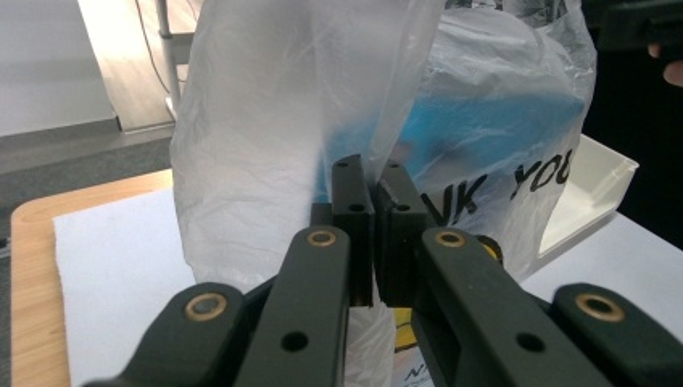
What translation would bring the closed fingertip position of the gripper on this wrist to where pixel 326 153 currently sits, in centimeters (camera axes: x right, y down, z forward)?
(-1.5, -2.1, 0.9)

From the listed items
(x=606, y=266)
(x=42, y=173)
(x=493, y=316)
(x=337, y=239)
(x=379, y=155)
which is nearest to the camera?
(x=493, y=316)

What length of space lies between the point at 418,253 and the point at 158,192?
444 millimetres

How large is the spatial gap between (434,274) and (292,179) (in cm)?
7.4

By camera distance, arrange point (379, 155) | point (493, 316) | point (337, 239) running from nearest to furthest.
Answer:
point (493, 316), point (337, 239), point (379, 155)

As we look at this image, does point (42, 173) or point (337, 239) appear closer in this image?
point (337, 239)

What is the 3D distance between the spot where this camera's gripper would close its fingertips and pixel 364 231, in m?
0.03

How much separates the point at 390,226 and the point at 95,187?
503mm

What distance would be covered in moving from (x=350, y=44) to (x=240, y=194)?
0.238 ft

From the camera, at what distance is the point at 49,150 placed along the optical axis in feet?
4.65

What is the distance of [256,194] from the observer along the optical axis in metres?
0.14

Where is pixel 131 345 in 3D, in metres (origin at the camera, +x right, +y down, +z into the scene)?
(-0.183, 0.132, 0.302)

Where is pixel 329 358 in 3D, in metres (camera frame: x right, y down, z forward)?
(-0.002, 0.023, 0.049)

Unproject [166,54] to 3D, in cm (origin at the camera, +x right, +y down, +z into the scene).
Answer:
(-78.3, -62.6, 155.6)

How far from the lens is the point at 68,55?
1.32 metres

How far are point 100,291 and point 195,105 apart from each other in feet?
0.97

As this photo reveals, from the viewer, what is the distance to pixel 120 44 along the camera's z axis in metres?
2.04

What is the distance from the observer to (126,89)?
187.3 centimetres

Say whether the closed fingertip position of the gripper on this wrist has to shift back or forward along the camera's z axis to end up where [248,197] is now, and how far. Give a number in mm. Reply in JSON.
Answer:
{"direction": "forward", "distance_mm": 27}

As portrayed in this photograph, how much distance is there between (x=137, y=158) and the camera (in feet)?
4.86

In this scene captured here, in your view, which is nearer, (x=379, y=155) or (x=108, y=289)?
(x=379, y=155)

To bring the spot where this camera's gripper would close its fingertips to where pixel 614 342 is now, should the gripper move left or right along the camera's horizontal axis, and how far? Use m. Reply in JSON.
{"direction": "right", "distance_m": 0.031}

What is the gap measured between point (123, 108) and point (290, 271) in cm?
202.7

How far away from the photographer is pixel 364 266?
8.8 centimetres

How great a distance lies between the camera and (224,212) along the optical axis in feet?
0.49

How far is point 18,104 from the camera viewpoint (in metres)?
1.31

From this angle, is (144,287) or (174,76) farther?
(174,76)
